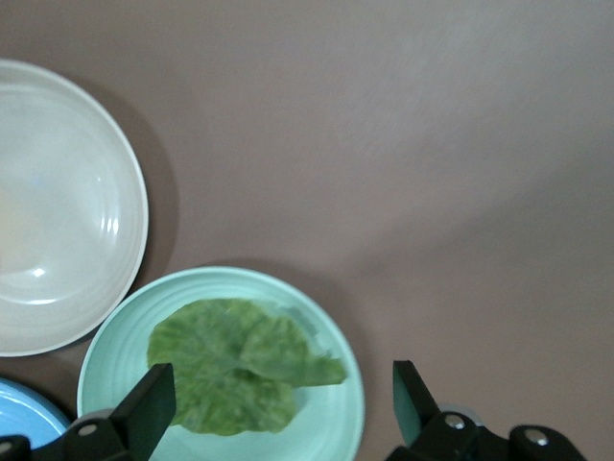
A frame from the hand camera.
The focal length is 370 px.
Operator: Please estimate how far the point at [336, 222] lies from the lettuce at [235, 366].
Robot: 123 mm
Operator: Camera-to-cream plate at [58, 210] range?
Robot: 269 mm
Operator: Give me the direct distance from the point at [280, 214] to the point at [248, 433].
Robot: 166 mm
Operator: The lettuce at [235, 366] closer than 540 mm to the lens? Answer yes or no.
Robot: yes
